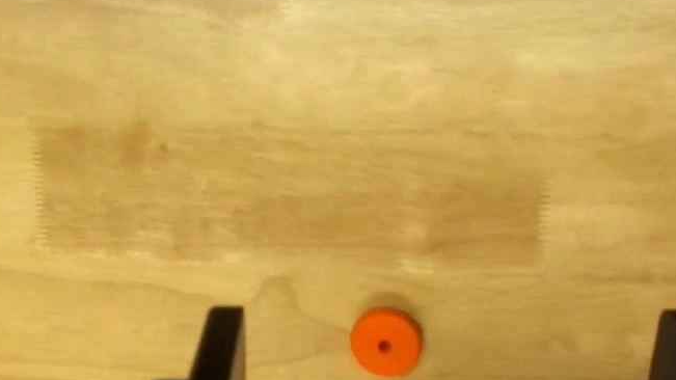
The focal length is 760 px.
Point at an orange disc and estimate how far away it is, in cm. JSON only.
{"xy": [388, 332], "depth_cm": 39.8}
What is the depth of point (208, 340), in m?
0.139
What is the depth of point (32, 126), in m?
0.423
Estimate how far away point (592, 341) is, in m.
0.391
